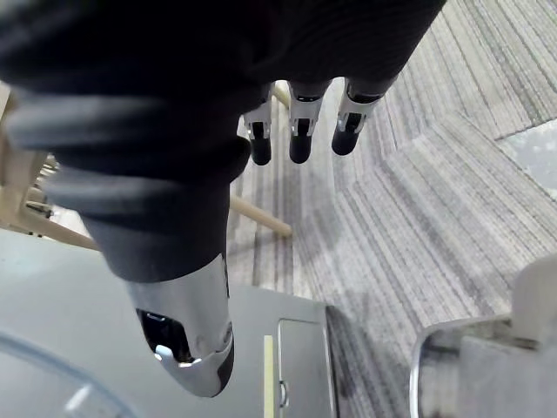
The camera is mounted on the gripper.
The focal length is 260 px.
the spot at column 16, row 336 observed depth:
14.4 centimeters
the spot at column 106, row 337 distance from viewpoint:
17.5 centimeters
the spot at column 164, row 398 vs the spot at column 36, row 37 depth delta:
15.7 centimeters
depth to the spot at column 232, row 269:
61.1 centimeters
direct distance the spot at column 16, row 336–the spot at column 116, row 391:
6.7 centimeters
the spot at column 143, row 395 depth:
18.0 centimeters
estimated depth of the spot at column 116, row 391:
17.0 centimeters
